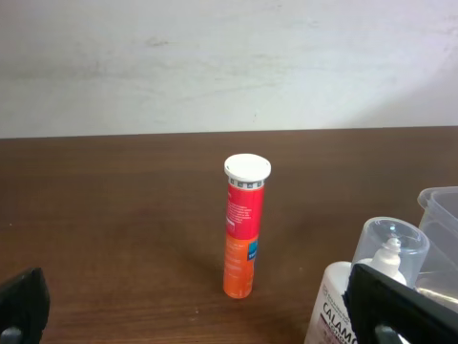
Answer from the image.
Q1. To aim at the white lotion bottle at (x=332, y=304), must I shift up or down in what my camera sees?
A1. Down.

Q2. What's the range from the camera to the white lotion bottle at (x=332, y=304), in inches?
A2. 8in.

Q3. Is the orange tube at (x=242, y=229) less than 8.4in from the gripper's fingertips?
A3. Yes.

Q4. With respect to the gripper, is the white lotion bottle at (x=332, y=304) located on the left or on the right?
A4. Right.

